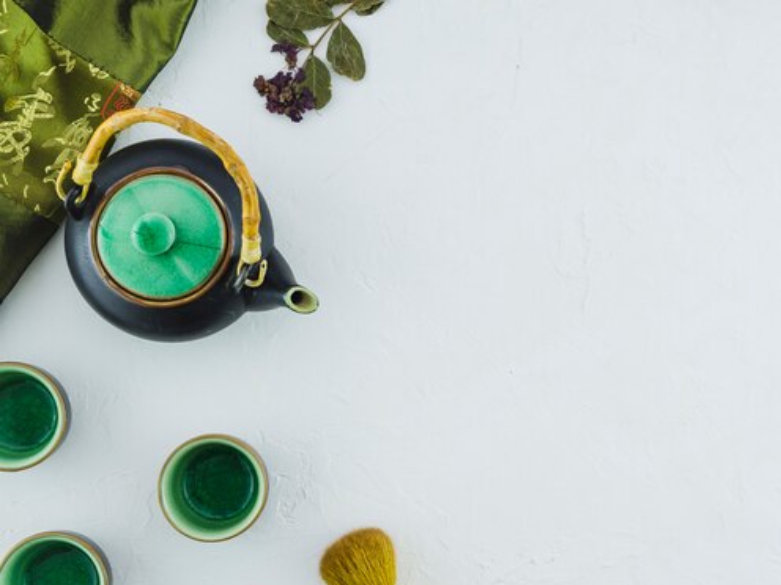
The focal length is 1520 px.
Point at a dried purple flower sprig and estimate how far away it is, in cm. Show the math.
Location: (287, 87)
Endpoints: (279, 44), (293, 121)
Apparent size = √((293 - 279)² + (121 - 44)²) = 78 px
Physical size ≈ 4.8 cm
Depth = focal length × physical size / apparent size = 1520 × 4.8 / 78 = 93.5 cm
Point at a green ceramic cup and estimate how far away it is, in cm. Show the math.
Location: (213, 488)
Endpoints: (164, 515), (262, 459)
Apparent size = √((262 - 164)² + (515 - 459)²) = 113 px
Physical size ≈ 6.7 cm
Depth = focal length × physical size / apparent size = 1520 × 6.7 / 113 = 90.1 cm
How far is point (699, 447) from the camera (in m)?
0.953
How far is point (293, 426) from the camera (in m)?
0.935
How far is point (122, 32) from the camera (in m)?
0.918
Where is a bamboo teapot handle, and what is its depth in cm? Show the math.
Location: (192, 132)
Endpoints: (95, 131), (259, 205)
Apparent size = √((259 - 95)² + (205 - 131)²) = 180 px
Physical size ≈ 9.7 cm
Depth = focal length × physical size / apparent size = 1520 × 9.7 / 180 = 81.9 cm
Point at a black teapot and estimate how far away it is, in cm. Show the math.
Location: (170, 231)
Endpoints: (82, 153), (306, 313)
Apparent size = √((306 - 82)² + (313 - 153)²) = 275 px
Physical size ≈ 15.3 cm
Depth = focal length × physical size / apparent size = 1520 × 15.3 / 275 = 84.6 cm
